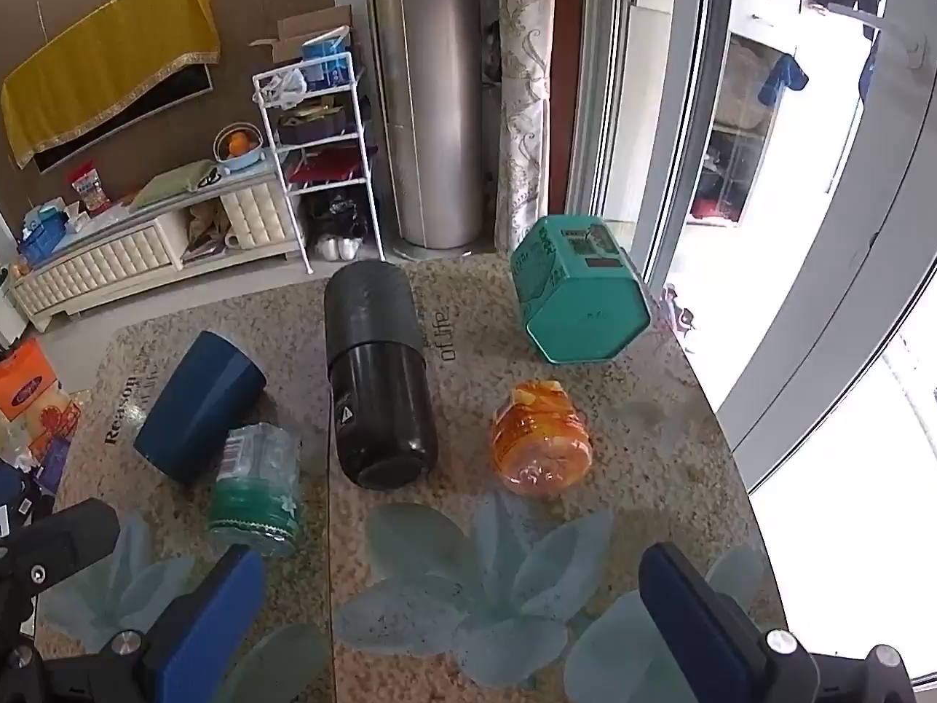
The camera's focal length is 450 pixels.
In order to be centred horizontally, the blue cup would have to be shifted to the right.
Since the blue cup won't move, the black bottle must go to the left in the image to meet it.
